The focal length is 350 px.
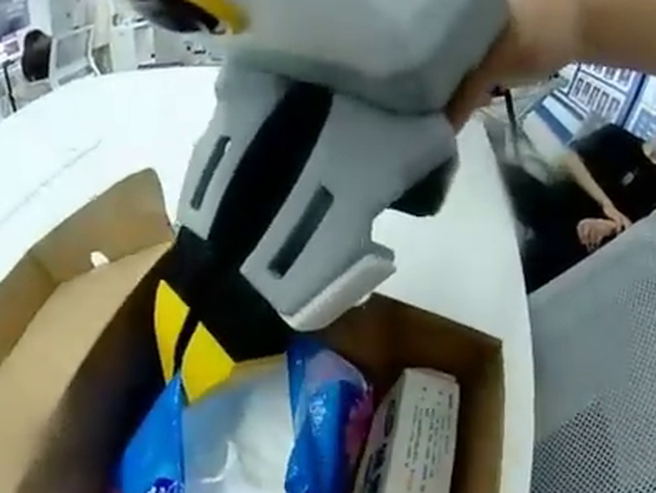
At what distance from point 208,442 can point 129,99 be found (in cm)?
70.3

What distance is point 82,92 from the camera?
2.216ft

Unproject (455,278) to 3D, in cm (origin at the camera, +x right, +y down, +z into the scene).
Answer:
(11.1, 2.4, 29.1)

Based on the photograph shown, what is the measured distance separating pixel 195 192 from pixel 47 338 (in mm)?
119

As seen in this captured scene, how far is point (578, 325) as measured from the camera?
0.242 metres

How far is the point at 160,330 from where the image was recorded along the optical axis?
0.119 m

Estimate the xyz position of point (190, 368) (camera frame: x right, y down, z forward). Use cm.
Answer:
(-4.7, 4.0, 10.7)

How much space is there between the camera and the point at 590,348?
0.724 ft

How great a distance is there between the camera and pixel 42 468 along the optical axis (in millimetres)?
71

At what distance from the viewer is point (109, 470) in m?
0.105

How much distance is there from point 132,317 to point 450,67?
0.137 meters

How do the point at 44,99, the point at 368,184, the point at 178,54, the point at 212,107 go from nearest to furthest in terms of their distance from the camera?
1. the point at 368,184
2. the point at 212,107
3. the point at 44,99
4. the point at 178,54

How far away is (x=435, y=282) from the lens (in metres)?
0.283

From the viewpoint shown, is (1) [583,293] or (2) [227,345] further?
(1) [583,293]

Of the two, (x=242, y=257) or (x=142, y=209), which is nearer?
(x=242, y=257)

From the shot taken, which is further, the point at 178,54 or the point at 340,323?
the point at 178,54

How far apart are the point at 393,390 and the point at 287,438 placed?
0.185 ft

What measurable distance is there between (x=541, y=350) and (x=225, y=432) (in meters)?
0.273

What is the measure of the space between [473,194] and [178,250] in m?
0.391

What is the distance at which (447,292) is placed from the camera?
0.276 meters

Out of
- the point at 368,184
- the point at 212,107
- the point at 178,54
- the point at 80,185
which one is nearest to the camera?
the point at 368,184

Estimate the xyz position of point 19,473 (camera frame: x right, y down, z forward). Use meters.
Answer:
(-0.103, 0.066, 0.062)

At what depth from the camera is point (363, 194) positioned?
0.081 meters
